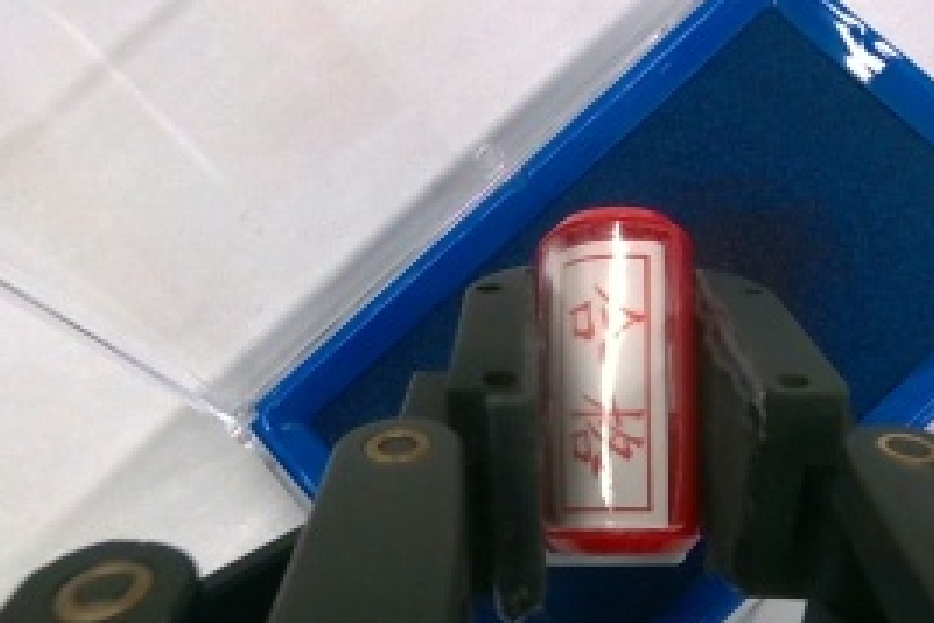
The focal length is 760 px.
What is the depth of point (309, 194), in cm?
16.0
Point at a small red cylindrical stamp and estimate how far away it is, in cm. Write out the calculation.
Position in the image: (617, 418)
Edges: (614, 207), (620, 561)
Apparent size = √((620 - 614)² + (561 - 207)²) = 354 px
Actual size ≈ 4.9 cm
Depth = focal length × actual size / apparent size = 760 × 4.9 / 354 = 10.5 cm
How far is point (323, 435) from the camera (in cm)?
13.7
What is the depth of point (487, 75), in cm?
16.1
